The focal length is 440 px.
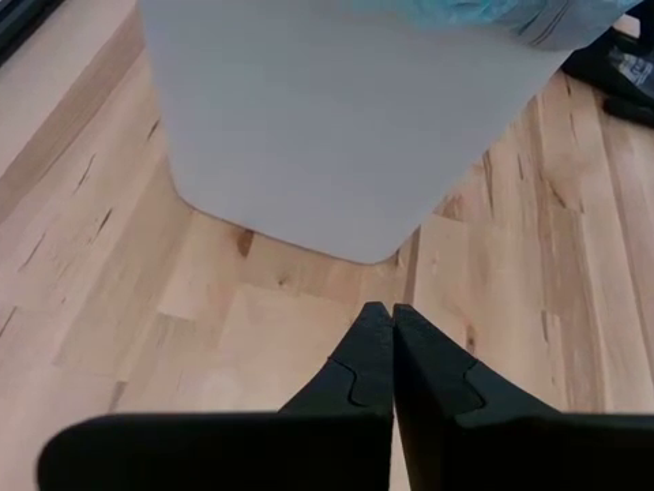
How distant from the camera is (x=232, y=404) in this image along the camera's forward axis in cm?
27.7

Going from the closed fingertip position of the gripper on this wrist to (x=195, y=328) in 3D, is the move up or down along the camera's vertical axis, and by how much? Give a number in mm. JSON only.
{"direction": "down", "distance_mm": 34}

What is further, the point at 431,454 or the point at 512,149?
the point at 512,149

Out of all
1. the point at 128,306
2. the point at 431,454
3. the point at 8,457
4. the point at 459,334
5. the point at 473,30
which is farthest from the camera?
the point at 459,334

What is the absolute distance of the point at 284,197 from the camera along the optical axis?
0.960 ft

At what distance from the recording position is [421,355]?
0.251 ft

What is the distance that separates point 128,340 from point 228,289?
6.9 cm

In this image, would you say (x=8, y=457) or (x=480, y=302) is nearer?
(x=8, y=457)

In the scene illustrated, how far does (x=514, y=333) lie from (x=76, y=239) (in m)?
0.331

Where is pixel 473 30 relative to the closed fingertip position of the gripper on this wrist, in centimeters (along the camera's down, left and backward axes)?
(-10.3, -3.9, -5.9)

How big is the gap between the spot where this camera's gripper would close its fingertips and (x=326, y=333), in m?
0.210

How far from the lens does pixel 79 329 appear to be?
0.279 m

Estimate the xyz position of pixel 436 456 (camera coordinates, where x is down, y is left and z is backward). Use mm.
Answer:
(33, -17, -68)

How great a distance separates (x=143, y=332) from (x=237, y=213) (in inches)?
3.97

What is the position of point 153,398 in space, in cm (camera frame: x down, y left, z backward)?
(9.2, 10.3, -26.8)

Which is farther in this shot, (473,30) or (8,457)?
(8,457)

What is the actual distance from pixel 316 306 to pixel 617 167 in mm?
411

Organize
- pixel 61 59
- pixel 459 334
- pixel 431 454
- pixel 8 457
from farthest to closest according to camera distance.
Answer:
pixel 61 59 → pixel 459 334 → pixel 8 457 → pixel 431 454

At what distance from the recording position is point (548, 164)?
465mm

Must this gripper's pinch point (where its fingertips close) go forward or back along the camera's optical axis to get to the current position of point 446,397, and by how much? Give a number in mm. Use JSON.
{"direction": "back", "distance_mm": 46}

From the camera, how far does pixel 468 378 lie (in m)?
0.066

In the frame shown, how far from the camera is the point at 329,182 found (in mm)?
269

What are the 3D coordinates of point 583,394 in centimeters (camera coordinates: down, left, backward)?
(11.9, -20.4, -33.5)

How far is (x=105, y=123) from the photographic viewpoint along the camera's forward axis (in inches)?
14.14

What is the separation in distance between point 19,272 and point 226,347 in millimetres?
137

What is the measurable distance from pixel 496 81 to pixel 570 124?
1.323 feet

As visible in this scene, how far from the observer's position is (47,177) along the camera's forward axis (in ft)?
1.064
